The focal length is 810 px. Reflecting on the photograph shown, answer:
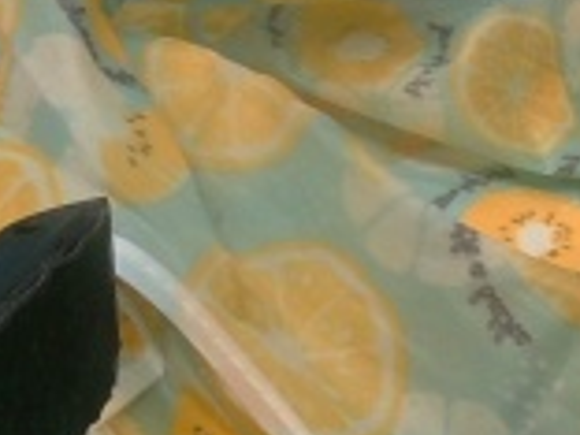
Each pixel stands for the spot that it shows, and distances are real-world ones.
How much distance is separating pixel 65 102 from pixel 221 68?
39 mm

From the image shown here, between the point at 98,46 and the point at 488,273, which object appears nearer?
the point at 488,273

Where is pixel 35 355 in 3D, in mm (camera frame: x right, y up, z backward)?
(-24, -13, -77)

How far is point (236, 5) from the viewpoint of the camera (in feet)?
0.786

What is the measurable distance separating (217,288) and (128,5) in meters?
0.097

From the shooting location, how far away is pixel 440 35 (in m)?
0.266

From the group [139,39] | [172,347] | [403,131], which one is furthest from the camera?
[403,131]

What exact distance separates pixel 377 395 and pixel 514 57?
0.500ft

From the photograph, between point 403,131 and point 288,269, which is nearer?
point 288,269

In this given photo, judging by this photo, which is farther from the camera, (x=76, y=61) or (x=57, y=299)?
(x=76, y=61)

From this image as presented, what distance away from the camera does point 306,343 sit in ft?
0.556

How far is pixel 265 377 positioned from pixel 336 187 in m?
0.042

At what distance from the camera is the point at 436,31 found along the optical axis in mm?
266

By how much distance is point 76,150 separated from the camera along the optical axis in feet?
0.544

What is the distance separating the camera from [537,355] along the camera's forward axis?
14.6cm

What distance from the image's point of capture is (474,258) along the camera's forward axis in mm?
151

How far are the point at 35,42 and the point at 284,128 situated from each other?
56 mm

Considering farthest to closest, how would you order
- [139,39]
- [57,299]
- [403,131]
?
[403,131], [139,39], [57,299]

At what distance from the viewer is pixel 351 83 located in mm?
265

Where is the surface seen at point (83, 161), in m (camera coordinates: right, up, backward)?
(-0.041, 0.011, -0.165)

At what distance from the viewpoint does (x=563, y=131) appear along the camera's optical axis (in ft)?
0.870

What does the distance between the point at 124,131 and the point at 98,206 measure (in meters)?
0.076

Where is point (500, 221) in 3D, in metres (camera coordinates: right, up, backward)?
(0.068, -0.001, -0.255)
